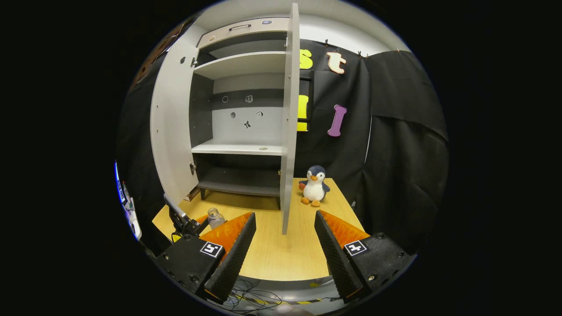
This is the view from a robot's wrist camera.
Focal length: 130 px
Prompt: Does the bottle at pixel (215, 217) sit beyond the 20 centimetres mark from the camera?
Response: Yes

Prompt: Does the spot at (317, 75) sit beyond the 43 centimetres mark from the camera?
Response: Yes

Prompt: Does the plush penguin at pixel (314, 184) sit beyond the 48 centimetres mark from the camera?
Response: Yes

